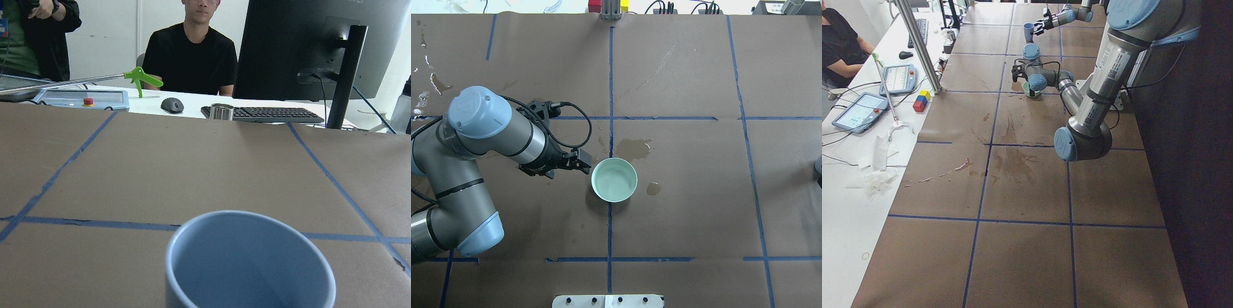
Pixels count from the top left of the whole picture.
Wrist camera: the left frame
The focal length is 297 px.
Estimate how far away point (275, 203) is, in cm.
38.7
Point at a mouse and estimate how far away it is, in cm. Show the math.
Location: (171, 105)
Endpoints: (160, 106), (183, 106)
Span in pixels = 183 − 160 = 23 px
Actual span ≈ 8.5 cm
Distance = focal length × actual span ÷ span in pixels = 297 × 8.5 ÷ 23 = 109.8 cm
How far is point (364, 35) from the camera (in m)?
0.704
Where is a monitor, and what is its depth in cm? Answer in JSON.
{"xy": [302, 50], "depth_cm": 74.7}
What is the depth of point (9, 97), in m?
0.972
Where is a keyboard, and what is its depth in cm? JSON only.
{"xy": [264, 115], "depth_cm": 106.8}
